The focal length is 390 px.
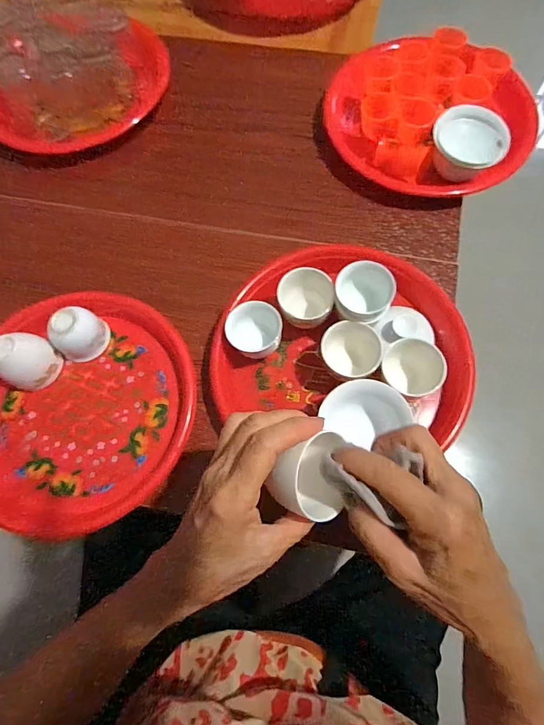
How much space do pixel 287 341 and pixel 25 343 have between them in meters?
0.259

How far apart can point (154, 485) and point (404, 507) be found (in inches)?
9.84

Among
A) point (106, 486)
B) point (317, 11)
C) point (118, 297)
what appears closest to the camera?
point (106, 486)

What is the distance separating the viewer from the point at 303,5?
0.669 metres

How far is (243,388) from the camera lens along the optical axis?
1.326ft

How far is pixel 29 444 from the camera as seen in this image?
1.338 feet

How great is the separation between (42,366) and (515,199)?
213.5cm

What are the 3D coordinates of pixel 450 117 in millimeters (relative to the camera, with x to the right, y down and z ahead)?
(200, -273, 434)

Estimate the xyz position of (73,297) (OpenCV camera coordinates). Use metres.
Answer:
(-0.218, -0.071, 0.446)

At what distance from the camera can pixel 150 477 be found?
1.247 feet

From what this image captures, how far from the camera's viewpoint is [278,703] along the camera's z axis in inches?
12.37

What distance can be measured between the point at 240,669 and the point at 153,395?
27.2 centimetres

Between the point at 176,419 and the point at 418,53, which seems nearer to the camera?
the point at 176,419

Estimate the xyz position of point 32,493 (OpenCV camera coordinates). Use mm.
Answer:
(-231, 128, 389)

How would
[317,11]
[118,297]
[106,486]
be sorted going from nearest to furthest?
[106,486] < [118,297] < [317,11]

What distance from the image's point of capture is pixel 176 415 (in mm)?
403

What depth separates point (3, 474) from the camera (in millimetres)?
394

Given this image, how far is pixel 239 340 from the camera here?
0.393 metres

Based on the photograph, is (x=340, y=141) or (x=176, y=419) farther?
(x=340, y=141)

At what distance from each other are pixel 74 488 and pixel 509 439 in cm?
91.8

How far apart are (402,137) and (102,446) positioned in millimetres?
475

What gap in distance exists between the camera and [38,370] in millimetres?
408
